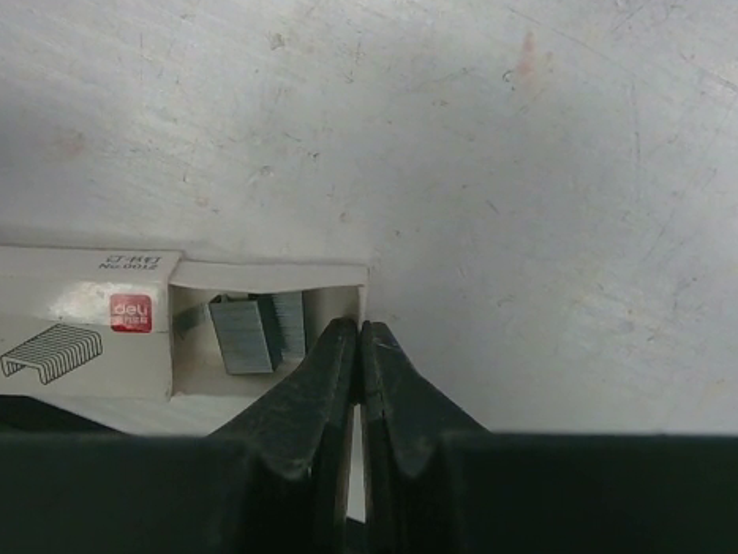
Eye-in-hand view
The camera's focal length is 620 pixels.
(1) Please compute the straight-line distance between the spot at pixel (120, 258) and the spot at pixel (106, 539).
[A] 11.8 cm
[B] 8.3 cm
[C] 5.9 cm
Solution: A
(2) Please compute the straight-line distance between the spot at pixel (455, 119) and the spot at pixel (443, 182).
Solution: 1.4 cm
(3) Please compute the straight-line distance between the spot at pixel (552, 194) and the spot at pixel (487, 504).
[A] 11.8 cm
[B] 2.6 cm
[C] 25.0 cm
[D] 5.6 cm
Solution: A
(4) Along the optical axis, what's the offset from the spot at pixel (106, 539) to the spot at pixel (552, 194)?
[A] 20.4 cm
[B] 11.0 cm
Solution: B
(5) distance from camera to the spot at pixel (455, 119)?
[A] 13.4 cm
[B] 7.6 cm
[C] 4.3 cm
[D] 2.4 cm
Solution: A
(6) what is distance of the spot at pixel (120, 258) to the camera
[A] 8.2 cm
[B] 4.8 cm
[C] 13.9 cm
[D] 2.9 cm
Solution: C
